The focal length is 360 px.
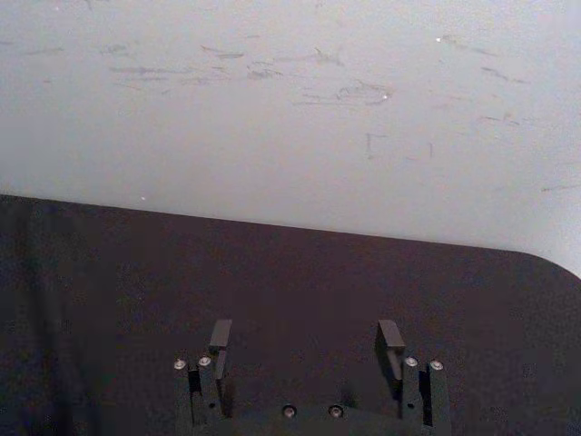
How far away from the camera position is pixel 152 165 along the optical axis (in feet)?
1.316

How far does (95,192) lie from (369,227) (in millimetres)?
328

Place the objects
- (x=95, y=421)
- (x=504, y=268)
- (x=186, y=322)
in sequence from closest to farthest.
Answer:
(x=95, y=421)
(x=186, y=322)
(x=504, y=268)

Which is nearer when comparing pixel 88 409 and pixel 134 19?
pixel 88 409

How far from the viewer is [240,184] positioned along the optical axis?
1.314 feet

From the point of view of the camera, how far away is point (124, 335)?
274 millimetres

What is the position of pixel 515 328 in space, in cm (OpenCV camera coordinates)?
(19.3, 9.4, 30.2)

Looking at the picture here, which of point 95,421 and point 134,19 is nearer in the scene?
point 95,421

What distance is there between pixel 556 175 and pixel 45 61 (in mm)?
522

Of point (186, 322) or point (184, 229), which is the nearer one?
point (186, 322)

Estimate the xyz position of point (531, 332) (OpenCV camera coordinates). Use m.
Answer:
(0.205, 0.097, 0.299)

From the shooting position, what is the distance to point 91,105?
1.225ft

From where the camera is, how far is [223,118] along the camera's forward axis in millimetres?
364

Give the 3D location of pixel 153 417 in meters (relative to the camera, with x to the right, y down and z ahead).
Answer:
(-0.086, 0.127, 0.227)

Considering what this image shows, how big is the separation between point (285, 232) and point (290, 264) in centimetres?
5.5

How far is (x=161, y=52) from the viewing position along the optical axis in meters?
0.337

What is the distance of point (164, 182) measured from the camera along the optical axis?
41.0 cm

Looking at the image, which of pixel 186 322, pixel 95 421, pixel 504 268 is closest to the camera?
pixel 95 421

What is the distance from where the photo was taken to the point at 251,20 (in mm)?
315

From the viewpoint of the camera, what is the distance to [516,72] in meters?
0.309

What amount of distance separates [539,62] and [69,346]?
0.442m

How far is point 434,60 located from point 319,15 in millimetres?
108

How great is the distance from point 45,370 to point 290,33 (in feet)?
1.072
